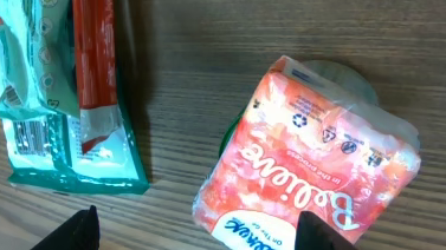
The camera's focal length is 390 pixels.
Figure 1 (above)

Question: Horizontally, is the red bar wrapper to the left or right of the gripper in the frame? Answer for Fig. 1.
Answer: Left.

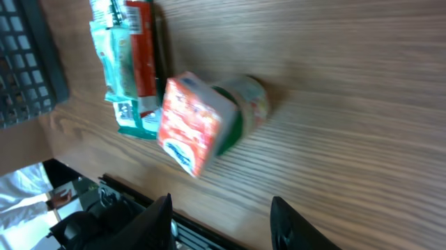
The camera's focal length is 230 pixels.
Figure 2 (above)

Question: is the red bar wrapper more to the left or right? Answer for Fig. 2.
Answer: Left.

